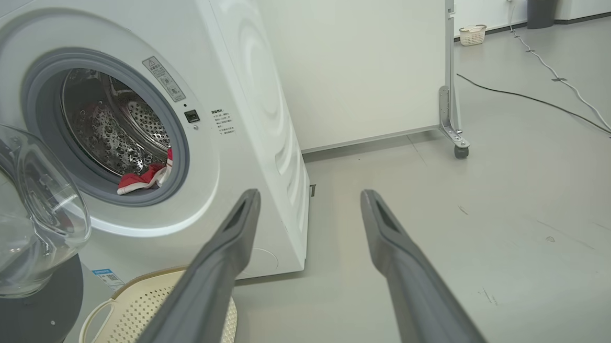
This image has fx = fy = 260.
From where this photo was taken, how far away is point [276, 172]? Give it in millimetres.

575 millimetres

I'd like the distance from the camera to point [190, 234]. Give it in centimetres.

59.4 centimetres

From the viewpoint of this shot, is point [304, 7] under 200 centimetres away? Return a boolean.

true

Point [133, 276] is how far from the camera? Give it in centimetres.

67.7 centimetres

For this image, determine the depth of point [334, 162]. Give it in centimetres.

120.6 centimetres

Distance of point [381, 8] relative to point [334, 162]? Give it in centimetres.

59.4 centimetres

